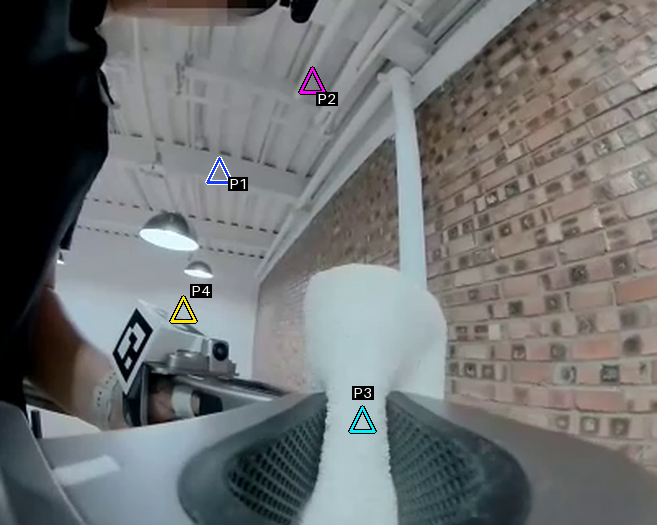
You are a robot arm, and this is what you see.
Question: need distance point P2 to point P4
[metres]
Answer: ~4.59 m

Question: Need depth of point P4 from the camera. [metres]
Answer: I'd estimate 4.56 m.

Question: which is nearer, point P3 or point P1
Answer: I'd say point P3.

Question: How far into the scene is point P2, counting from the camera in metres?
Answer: 1.62 m.

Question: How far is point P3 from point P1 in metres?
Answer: Roughly 2.76 m in a straight line.

